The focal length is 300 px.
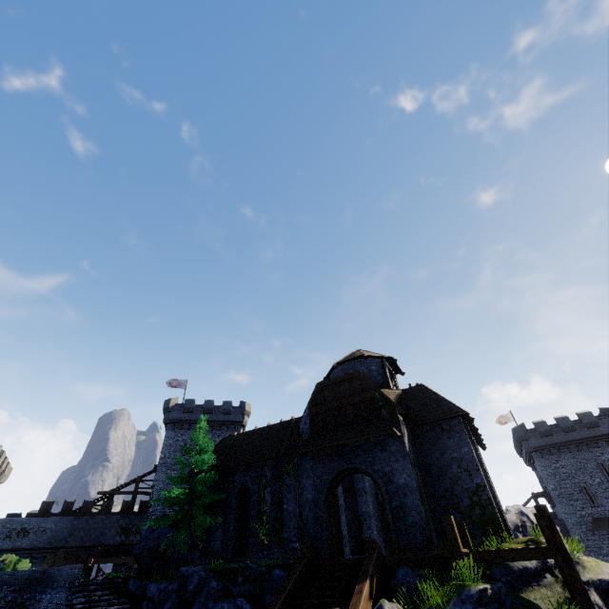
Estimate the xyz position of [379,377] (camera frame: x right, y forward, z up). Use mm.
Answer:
(5504, 22438, -5364)

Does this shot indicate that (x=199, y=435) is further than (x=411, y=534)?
Yes

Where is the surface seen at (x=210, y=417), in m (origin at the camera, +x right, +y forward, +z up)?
(-12.97, 42.12, -15.60)

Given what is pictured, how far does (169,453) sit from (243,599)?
32.4 meters

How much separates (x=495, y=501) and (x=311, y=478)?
9330mm

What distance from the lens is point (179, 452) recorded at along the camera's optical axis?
3884cm

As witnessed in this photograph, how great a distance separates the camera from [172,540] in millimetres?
18391

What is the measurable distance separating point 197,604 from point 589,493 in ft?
148

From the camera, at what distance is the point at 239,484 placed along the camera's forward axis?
22328 millimetres

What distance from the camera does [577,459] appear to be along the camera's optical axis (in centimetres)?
3738

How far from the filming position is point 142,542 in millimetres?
19000

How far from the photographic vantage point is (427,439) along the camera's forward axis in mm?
17812

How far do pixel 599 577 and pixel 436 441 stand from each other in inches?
292

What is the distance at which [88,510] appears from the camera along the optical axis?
3497 centimetres

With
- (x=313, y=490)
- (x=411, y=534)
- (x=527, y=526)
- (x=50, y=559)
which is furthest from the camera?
(x=50, y=559)

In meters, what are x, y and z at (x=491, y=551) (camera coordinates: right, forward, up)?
(6.16, 10.03, -8.13)

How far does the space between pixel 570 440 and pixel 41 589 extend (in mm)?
51798

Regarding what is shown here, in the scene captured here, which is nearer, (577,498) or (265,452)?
(265,452)

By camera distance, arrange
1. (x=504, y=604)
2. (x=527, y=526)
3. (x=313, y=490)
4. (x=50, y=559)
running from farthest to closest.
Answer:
(x=50, y=559)
(x=527, y=526)
(x=313, y=490)
(x=504, y=604)

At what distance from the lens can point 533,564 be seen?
38.7 feet

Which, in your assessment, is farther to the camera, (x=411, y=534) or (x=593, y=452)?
(x=593, y=452)

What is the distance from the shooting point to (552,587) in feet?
36.4

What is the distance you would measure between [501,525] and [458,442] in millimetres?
3839
